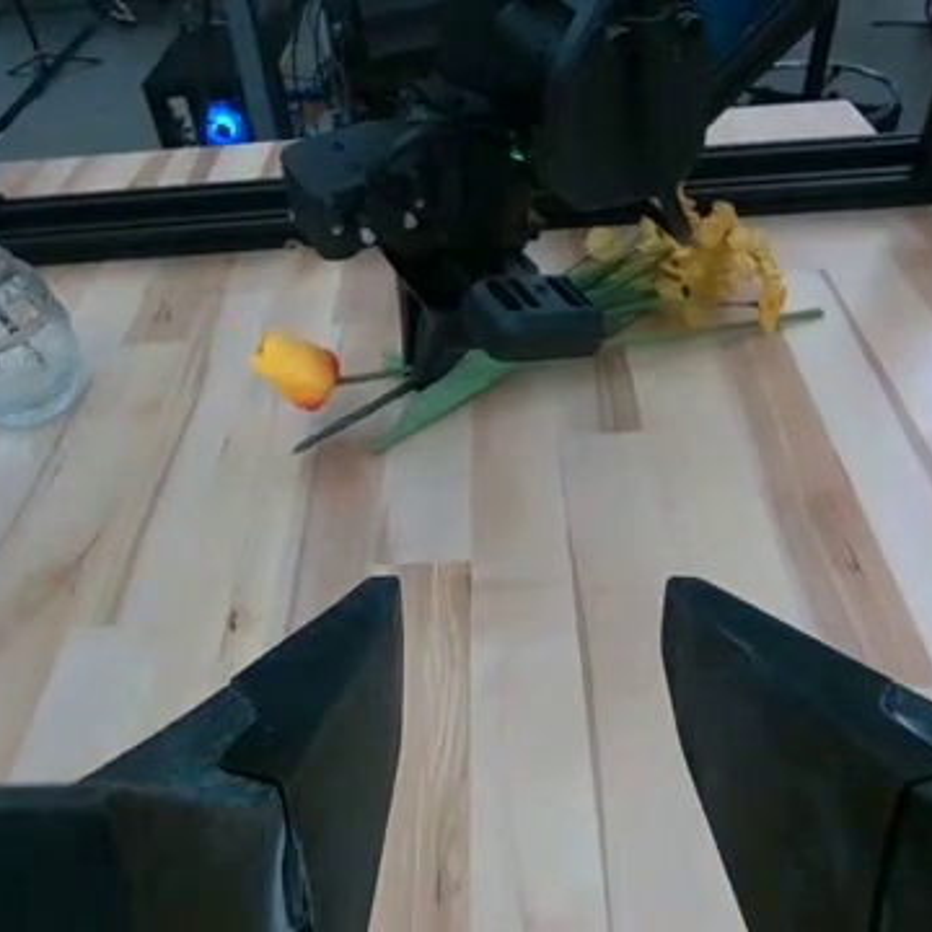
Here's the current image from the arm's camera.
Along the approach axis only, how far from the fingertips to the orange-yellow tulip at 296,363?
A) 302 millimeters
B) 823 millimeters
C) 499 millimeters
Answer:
A)
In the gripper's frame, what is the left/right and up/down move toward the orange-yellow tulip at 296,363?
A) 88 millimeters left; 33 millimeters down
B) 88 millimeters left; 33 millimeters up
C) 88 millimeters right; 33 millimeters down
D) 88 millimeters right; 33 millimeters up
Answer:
A)
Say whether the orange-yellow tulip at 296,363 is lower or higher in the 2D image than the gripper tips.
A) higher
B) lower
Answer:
A)
